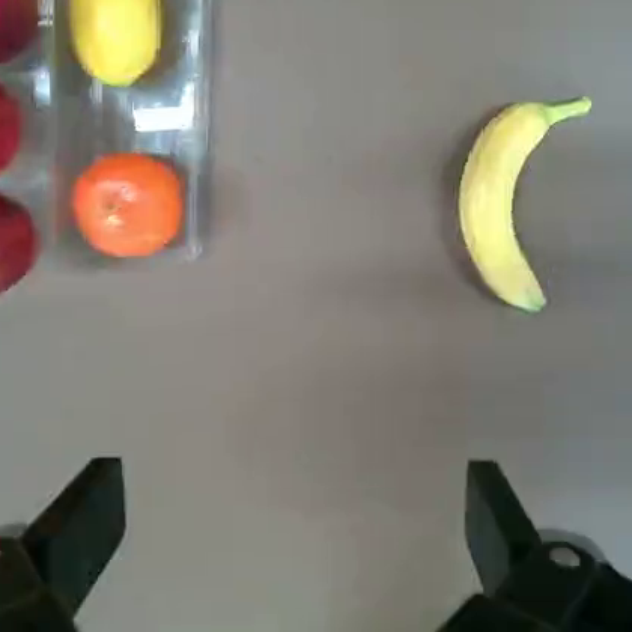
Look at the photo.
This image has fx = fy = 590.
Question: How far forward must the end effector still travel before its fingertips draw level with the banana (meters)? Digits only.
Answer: 0.306

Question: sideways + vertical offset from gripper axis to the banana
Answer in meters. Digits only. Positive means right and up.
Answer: [0.135, 0.071]

